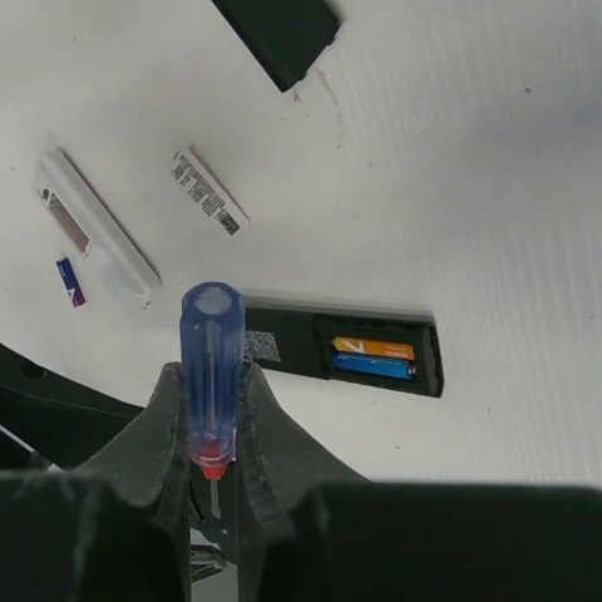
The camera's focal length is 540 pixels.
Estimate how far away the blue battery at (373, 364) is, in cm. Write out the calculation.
Actual size ≈ 4.2 cm
Endpoints: (332, 358), (414, 371)
Apparent size = √((414 − 332)² + (371 − 358)²) = 83 px
Distance from the camera = focal length × actual size / apparent size = 540 × 4.2 / 83 = 27.3 cm
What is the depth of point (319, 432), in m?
0.337
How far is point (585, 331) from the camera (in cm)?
20.3
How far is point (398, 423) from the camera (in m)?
0.290
